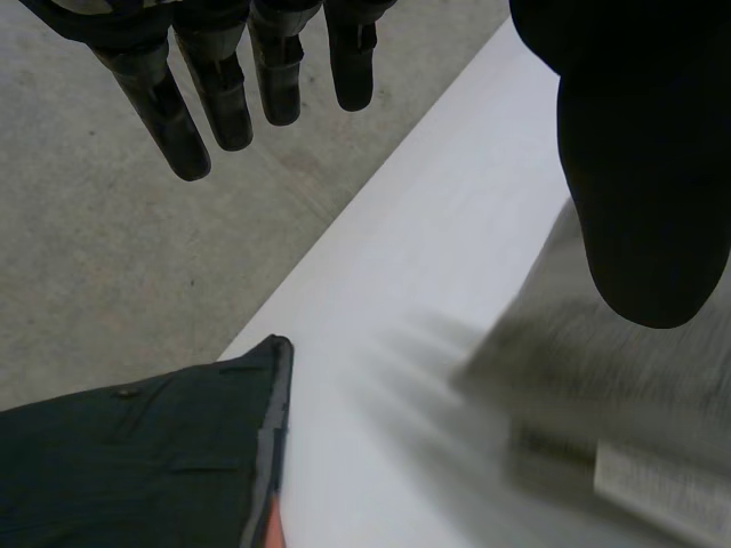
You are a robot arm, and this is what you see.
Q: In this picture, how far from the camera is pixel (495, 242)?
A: Pixel (495, 242) sits about 34.3 centimeters away.
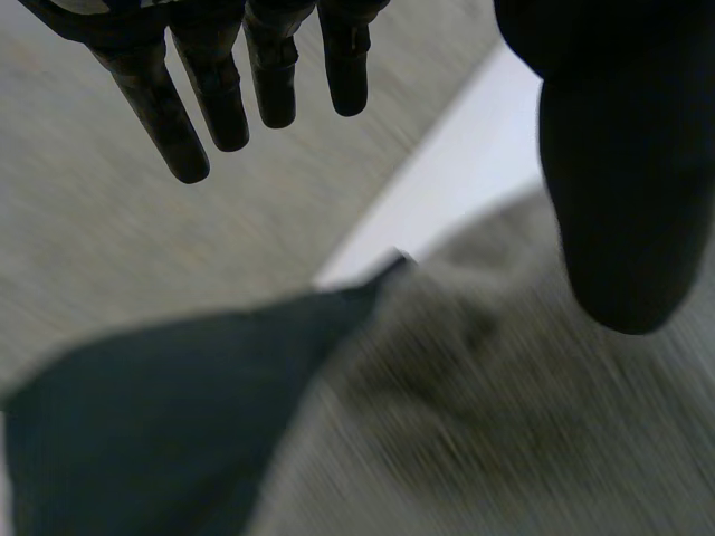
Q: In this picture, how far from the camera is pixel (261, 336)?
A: Pixel (261, 336) sits about 28.0 centimeters away.
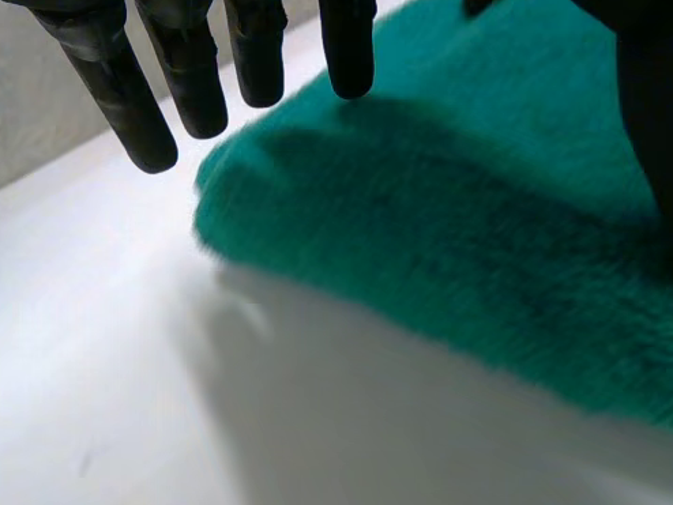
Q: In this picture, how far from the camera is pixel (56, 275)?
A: Pixel (56, 275) sits about 29.1 centimeters away.
